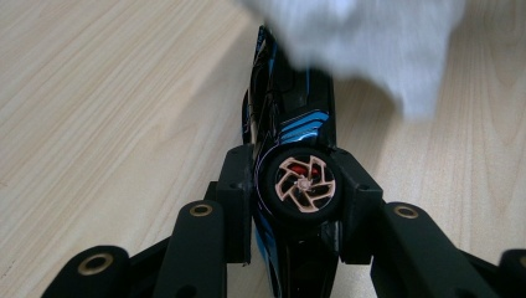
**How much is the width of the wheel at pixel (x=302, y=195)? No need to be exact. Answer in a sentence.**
From the image, the width of the wheel at pixel (x=302, y=195) is estimated at 2 cm.

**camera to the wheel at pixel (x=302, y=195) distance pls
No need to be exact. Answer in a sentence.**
The wheel at pixel (x=302, y=195) lies at roughly 8 cm from the camera.

